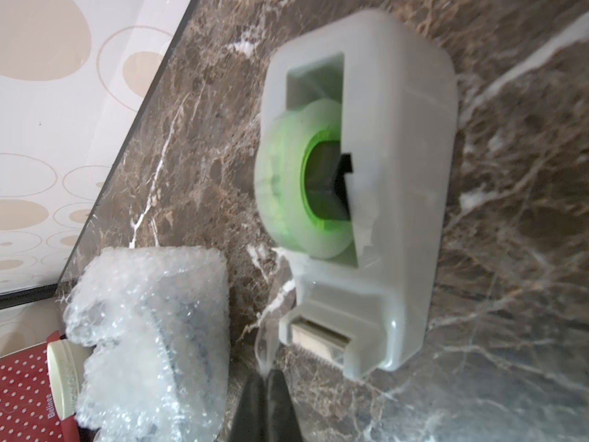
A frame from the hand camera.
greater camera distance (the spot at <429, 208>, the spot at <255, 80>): the spot at <255, 80>
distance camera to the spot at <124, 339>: 16 cm
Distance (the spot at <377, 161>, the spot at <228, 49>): 15 cm
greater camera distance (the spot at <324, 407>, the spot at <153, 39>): the spot at <153, 39>
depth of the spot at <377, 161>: 9 cm
